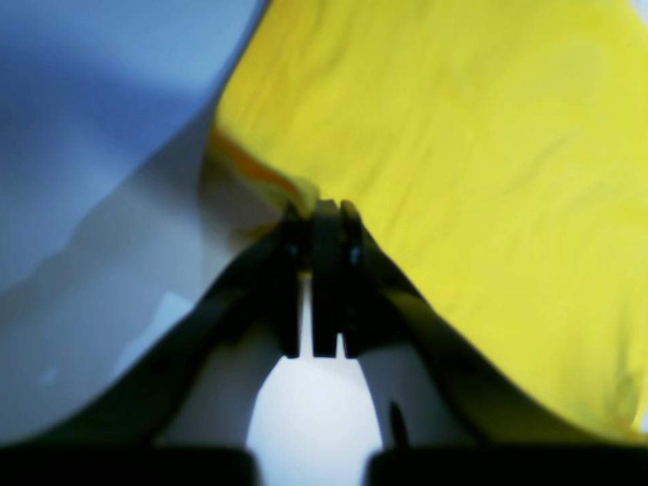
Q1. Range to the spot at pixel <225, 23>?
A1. 6.9 in

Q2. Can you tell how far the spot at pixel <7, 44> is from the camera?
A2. 5.2 in

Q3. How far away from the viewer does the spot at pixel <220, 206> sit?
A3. 6.8 in

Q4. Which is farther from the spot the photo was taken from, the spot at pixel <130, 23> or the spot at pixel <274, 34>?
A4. The spot at pixel <274, 34>

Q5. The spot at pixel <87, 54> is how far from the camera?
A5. 5.7 in

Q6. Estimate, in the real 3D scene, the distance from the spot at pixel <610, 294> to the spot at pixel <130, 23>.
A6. 19.7 in

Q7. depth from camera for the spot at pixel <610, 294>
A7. 16.2 in

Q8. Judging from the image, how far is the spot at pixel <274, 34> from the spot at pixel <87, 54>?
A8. 3.5 in

